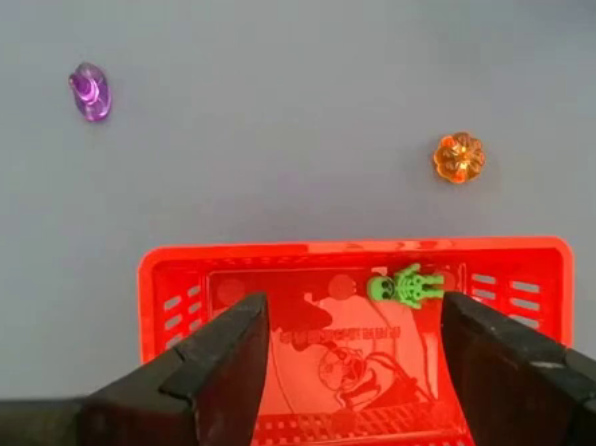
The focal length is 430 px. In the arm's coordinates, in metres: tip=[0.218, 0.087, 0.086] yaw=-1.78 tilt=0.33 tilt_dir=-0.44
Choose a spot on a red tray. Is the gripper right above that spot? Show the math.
Red tray: pixel (160, 302)
Where the gripper would land: (326, 272)
Offset right in the picture ~ -0.060 m
Offset up in the picture ~ -0.003 m
Picture right, in the arm's axes = (cos(yaw), sin(yaw)) = (cos(-1.78), sin(-1.78)) = (-0.208, -0.978)
Picture up, in the arm's axes = (-sin(yaw), cos(yaw)) = (0.978, -0.208)
Move = offset right * picture right + offset up * picture up = -0.060 * (-0.208, -0.978) + (-0.003) * (0.978, -0.208) = (0.010, 0.059) m
Goal = tip + move = (0.218, 0.087) + (0.010, 0.059) = (0.228, 0.146) m
Length of the move = sqrt(0.010**2 + 0.059**2) = 0.060 m
Lined up (within 0.02 m)? 0.060 >= 0.02, so no
